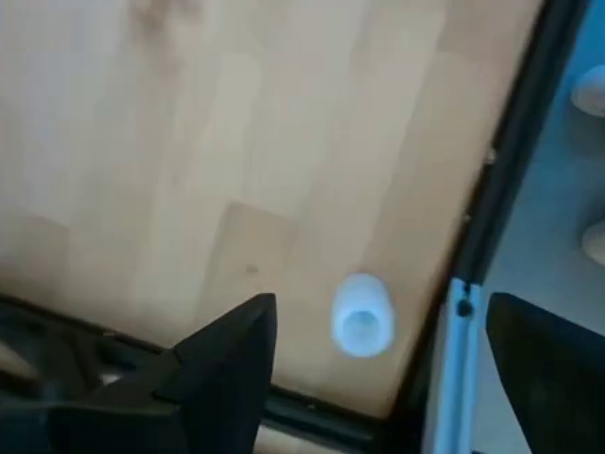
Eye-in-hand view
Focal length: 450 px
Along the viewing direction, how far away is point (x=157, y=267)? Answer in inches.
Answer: Seen from the camera, point (x=157, y=267) lies at a depth of 12 in.
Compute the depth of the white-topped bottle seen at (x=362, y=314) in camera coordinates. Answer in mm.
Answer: The range from the camera to the white-topped bottle seen at (x=362, y=314) is 228 mm.
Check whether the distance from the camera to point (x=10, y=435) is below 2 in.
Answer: yes
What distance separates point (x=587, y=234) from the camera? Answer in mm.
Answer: The range from the camera to point (x=587, y=234) is 1033 mm.
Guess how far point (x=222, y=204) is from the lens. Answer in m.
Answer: The distance between the lens and point (x=222, y=204) is 0.29 m.
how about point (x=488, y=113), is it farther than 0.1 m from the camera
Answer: yes
